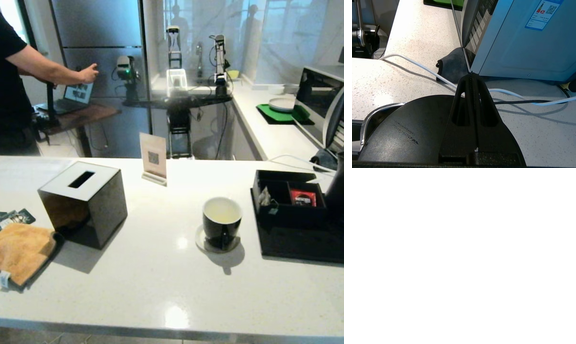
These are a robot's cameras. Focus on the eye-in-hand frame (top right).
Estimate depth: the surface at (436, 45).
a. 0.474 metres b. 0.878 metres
a
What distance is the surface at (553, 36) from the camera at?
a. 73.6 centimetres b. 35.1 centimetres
b
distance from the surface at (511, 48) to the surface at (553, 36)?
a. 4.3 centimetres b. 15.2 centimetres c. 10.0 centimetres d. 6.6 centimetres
c
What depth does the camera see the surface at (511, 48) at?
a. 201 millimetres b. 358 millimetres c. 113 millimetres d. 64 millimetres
b
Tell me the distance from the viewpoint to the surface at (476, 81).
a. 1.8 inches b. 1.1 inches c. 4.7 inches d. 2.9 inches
c
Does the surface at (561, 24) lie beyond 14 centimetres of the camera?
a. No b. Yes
b
